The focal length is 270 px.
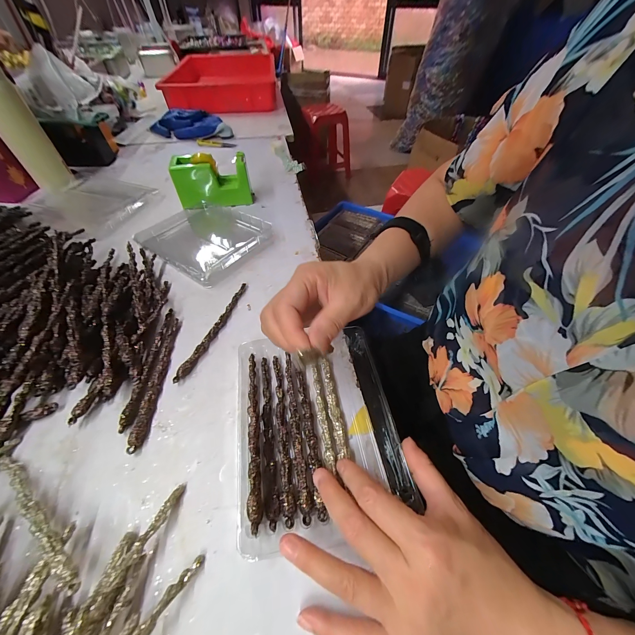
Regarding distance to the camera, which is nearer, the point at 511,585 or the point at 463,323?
the point at 511,585

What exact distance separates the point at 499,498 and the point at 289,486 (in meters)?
0.194

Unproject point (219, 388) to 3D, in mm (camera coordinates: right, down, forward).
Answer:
(-104, 76, 290)

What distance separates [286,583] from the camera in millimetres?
196

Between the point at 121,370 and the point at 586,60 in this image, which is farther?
the point at 121,370

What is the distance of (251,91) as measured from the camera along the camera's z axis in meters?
0.827

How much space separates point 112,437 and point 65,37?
1.774 metres

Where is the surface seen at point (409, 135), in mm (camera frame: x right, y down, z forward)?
(771, -1521, 2277)

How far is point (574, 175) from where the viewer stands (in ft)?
0.570

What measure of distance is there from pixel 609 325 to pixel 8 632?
0.398 m

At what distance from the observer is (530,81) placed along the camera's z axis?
23.2 centimetres

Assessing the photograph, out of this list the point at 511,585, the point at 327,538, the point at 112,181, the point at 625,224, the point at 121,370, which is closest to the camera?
the point at 625,224

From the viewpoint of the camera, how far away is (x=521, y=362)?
18.5cm

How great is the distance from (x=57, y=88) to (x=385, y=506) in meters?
1.056

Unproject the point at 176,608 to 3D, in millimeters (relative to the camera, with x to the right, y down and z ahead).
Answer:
(-97, 199, 187)

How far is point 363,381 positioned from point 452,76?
9.128ft

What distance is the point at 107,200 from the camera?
0.513 metres

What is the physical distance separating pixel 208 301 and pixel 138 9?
190.6cm

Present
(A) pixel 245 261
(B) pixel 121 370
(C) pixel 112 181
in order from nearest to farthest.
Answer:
(B) pixel 121 370, (A) pixel 245 261, (C) pixel 112 181

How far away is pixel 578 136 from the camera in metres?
0.177

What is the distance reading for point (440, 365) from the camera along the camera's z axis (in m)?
0.292

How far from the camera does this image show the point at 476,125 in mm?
1493

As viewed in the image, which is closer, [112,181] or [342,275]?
[342,275]
